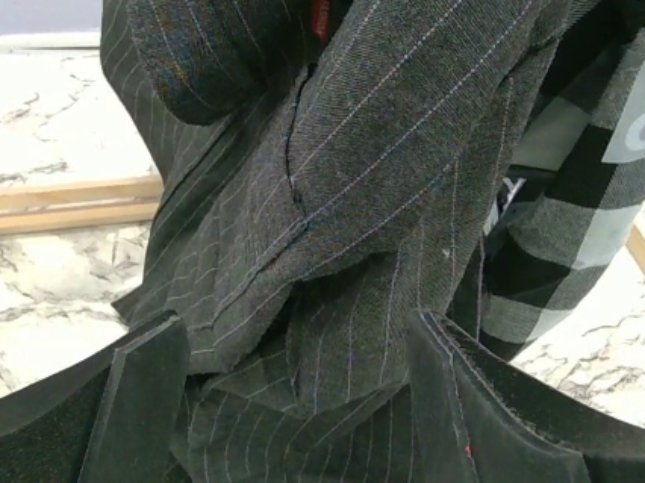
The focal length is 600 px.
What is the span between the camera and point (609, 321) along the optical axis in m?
0.474

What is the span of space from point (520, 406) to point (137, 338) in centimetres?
7.4

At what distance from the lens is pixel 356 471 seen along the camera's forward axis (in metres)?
0.288

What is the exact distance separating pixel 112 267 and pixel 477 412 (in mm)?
419

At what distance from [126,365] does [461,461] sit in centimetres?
5.8

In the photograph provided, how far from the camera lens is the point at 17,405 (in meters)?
0.086

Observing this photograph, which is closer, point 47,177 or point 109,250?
point 109,250

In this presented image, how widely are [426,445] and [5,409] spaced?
80 millimetres

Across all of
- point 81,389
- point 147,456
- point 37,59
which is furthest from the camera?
point 37,59

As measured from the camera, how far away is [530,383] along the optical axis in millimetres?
94

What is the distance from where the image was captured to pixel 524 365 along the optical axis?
44.2cm

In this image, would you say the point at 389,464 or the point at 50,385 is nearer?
the point at 50,385

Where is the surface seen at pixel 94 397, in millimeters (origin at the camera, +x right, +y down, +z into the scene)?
(-35, 24, 90)

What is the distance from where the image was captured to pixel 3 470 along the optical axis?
6.2 cm

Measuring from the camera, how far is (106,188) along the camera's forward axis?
1.527 ft

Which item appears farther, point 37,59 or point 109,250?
point 37,59

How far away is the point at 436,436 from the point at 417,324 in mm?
30

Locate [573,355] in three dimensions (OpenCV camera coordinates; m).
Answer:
(0.192, 0.087, 0.452)

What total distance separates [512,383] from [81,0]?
66.9cm

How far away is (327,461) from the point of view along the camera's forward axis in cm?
28.7

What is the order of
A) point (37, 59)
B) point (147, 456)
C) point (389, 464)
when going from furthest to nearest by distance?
point (37, 59) → point (389, 464) → point (147, 456)

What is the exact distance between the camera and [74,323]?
1.408ft

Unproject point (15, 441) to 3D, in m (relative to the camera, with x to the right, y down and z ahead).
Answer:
(-0.036, 0.024, 0.069)
